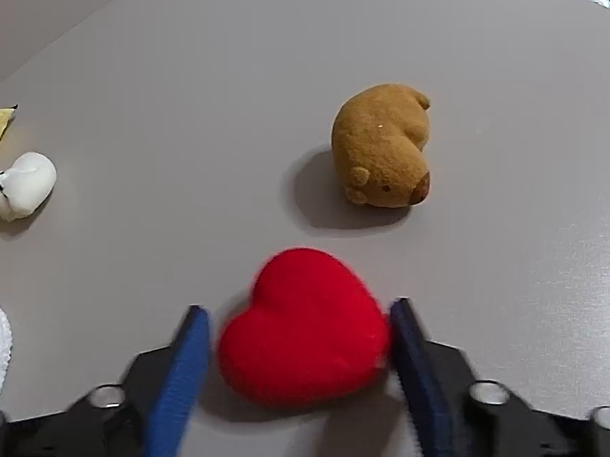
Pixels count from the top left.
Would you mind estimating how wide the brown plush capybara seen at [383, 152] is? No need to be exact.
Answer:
3 centimeters
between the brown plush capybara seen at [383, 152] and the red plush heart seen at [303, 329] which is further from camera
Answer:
the brown plush capybara
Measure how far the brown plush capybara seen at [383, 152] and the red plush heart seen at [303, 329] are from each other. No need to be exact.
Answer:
6 centimeters
